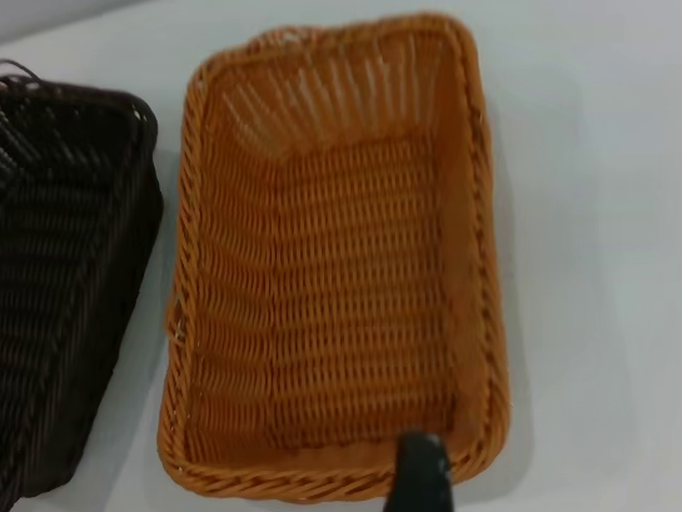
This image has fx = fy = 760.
Operator: Range to the surface at (486,155) (inches)? Digits only.
Robot: 17.9
Operator: If I'm looking through this camera, how far away is the surface at (207,49) (inches)? Digits only.
Robot: 25.6
Operator: What's the range from the camera to the surface at (287,372) (inches)? Digits only.
Robot: 19.7
Operator: Which is farther from the spot the photo was taken from, the surface at (250,80) or the surface at (474,356)?
Robot: surface at (250,80)
